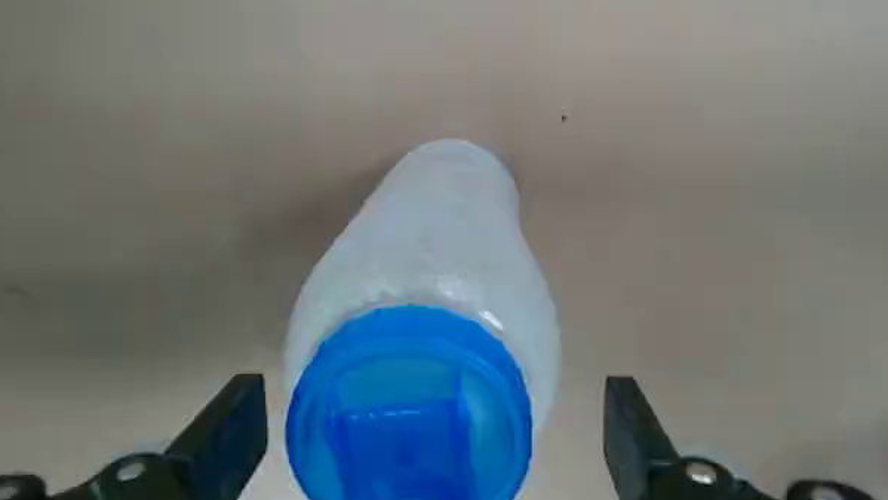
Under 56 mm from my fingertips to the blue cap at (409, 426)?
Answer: yes
